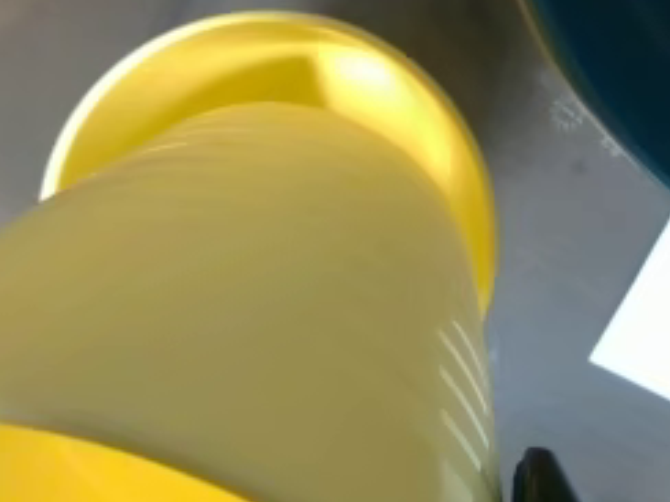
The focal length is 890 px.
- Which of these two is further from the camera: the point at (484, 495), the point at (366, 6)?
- The point at (366, 6) is farther.
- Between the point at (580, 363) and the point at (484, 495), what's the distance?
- I'd say 16.9 cm.
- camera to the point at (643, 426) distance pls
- It's about 24.9 cm away.
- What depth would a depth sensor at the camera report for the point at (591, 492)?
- The camera is 25.6 cm from the point at (591, 492).
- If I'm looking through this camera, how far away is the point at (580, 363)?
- 24.6 cm.
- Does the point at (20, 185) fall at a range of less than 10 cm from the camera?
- no
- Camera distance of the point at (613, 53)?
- 15.7 cm from the camera.
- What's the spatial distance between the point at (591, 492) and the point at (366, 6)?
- ~15.2 cm
